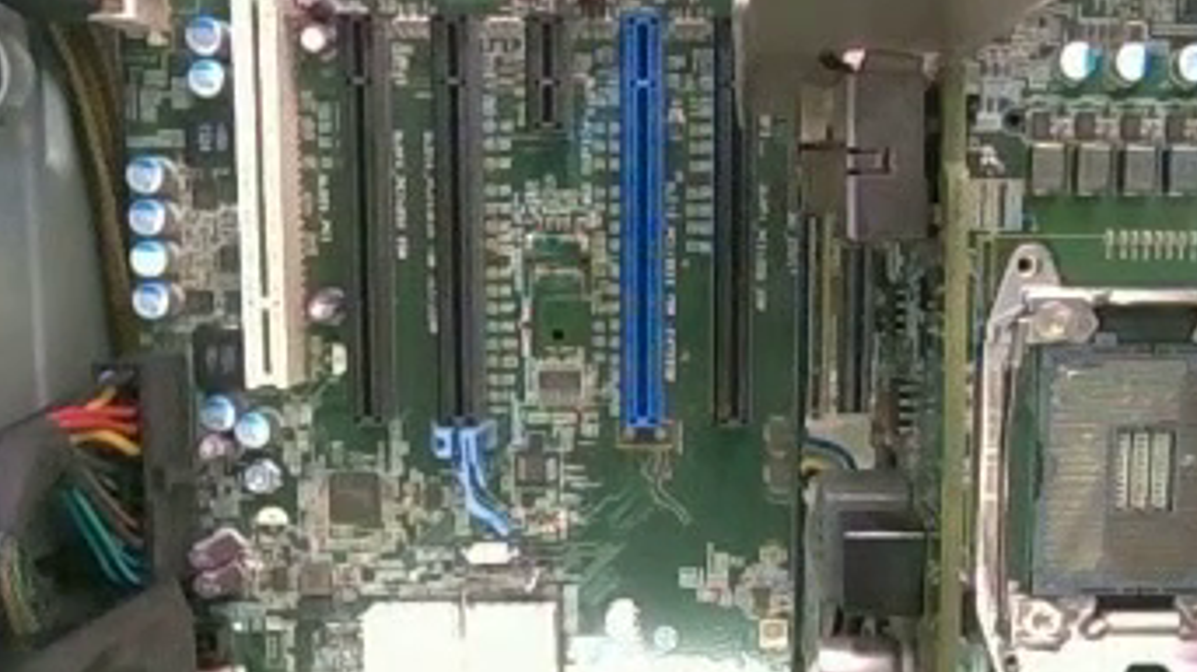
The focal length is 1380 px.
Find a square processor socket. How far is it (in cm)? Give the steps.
Position in the image: (1146, 428)
Edges: (1140, 593), (1148, 348)
Size in pixels = √((1148 − 1140)² + (593 − 348)²) = 245 px
Physical size ≈ 5.7 cm
Depth = focal length × physical size ÷ size in pixels = 1380 × 5.7 ÷ 245 = 32.1 cm
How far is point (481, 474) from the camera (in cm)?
31.3
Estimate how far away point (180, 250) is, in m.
0.307
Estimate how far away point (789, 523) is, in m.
0.320
